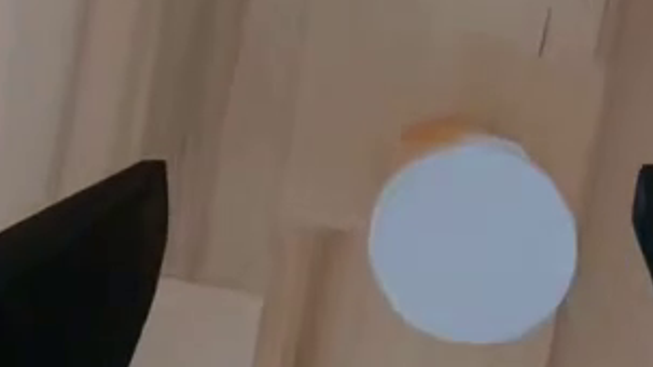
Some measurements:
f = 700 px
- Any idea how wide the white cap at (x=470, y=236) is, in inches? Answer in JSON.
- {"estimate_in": 1.7}
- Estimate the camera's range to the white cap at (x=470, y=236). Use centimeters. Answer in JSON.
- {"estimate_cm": 15.0}
